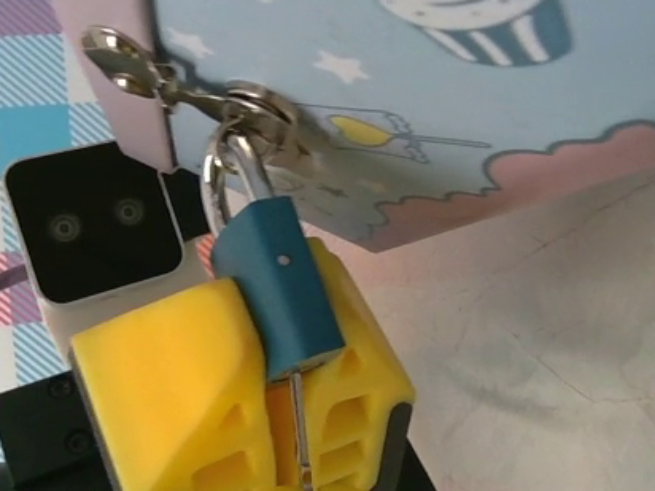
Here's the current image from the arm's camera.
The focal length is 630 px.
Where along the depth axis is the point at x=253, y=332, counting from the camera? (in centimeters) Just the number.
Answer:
9.1
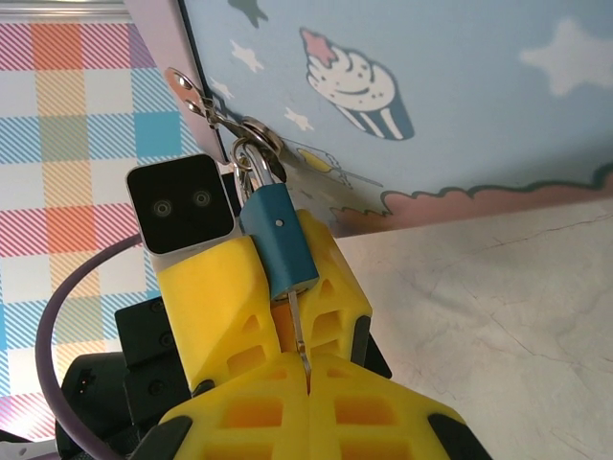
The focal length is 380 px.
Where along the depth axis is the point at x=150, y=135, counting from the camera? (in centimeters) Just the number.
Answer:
73.8
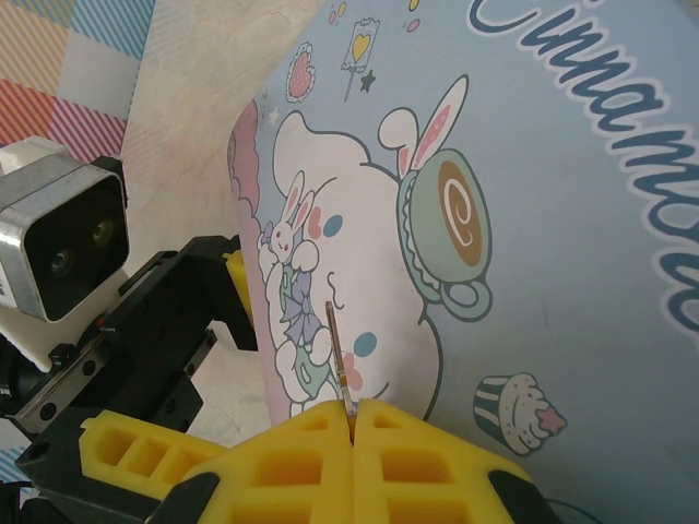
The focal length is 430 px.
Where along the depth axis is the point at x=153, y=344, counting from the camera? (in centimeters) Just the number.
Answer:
18.4
